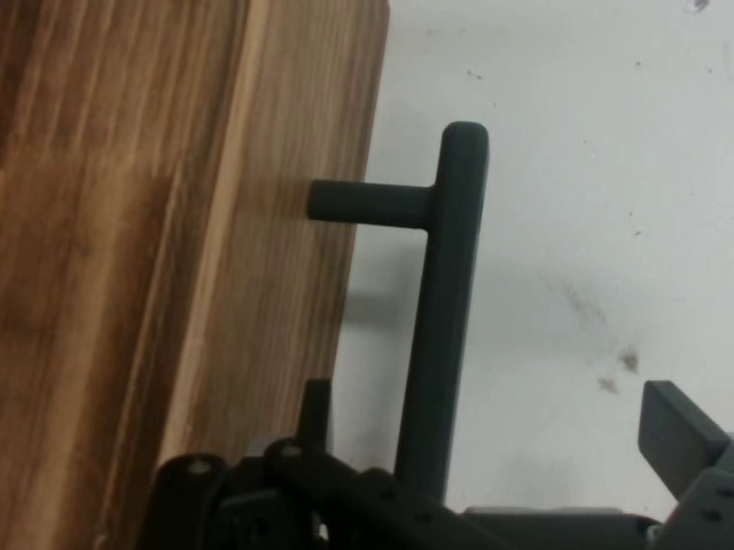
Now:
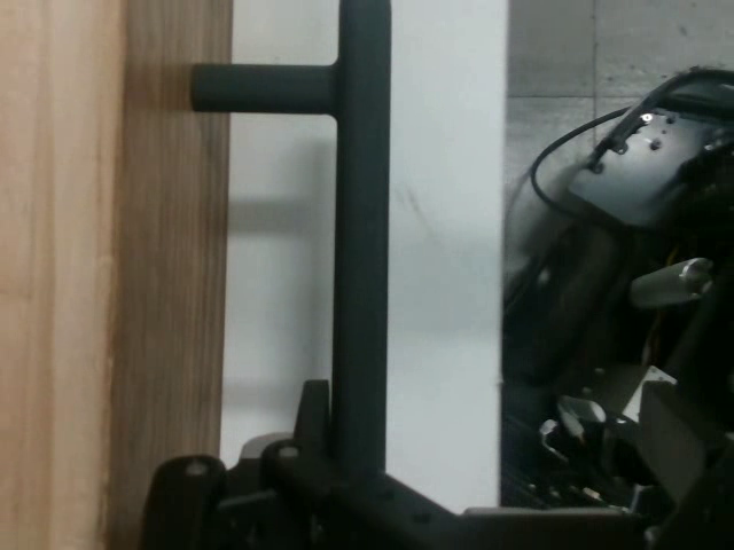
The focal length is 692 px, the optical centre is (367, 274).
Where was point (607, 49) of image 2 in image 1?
out of view
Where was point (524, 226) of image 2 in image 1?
out of view
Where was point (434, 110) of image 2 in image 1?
out of view
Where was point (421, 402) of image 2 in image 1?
out of view
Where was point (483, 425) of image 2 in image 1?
out of view
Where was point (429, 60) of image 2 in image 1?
out of view
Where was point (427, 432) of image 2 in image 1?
out of view
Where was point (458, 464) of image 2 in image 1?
out of view
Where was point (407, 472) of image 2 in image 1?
out of view
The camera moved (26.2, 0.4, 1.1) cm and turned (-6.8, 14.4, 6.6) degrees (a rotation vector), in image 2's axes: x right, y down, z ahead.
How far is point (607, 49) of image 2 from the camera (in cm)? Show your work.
Match in image 1: out of view, so can't triangulate
Depth: about 101.5 cm
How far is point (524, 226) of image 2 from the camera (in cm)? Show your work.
Match in image 1: out of view, so can't triangulate
Depth: about 96.2 cm
